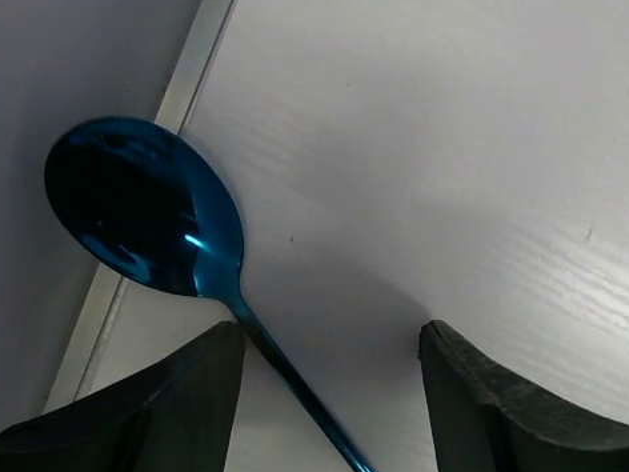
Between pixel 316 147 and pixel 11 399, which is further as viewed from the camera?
pixel 11 399

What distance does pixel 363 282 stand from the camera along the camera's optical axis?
147 millimetres

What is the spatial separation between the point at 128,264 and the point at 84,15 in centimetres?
6.3

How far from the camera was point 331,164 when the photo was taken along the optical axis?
144mm

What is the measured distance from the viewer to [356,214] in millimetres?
144

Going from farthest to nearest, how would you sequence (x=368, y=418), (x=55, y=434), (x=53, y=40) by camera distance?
1. (x=368, y=418)
2. (x=53, y=40)
3. (x=55, y=434)

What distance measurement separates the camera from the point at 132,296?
0.502 ft

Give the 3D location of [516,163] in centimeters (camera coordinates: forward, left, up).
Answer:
(13.9, -5.5, 2.0)

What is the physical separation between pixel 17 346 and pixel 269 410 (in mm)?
81

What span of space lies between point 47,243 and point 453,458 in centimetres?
12.7

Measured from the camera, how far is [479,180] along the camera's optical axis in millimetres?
140

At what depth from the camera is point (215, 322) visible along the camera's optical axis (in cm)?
15.2

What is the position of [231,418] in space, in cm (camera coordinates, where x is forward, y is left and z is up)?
(12.9, 2.1, -4.5)

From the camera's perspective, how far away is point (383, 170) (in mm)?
142

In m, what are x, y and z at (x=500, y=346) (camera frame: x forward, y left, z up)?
(0.145, -0.054, -0.032)

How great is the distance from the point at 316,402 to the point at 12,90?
0.111m

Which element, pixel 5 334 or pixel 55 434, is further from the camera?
pixel 5 334

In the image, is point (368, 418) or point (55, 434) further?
point (368, 418)

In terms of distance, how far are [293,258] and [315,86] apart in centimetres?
4.7

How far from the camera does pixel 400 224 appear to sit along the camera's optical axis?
14.4cm

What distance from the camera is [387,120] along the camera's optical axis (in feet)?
0.462

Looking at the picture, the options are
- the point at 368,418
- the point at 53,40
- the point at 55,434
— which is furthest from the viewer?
the point at 368,418

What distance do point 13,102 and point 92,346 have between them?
71mm
